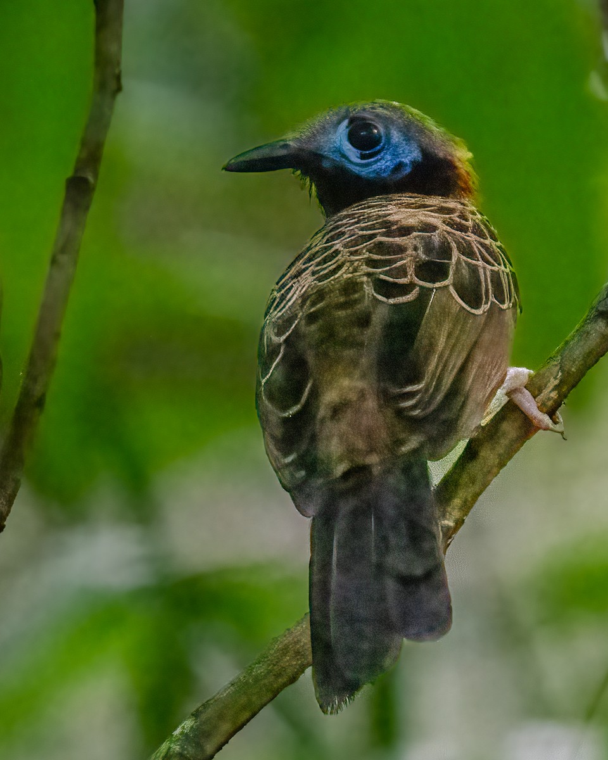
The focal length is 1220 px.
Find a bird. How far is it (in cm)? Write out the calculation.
Position in the image: (379, 373)
Edge pixels: (346, 702), (392, 105)
Size in the image = sqrt((392 - 346)^2 + (702 - 105)^2) = 599 px
Actual size: about 15.5 cm
Depth = focal length * actual size / size in the image = 1220 * 15.5 / 599 = 31.6 cm
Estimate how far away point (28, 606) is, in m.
0.34
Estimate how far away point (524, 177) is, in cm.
34.6
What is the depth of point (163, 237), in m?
0.35
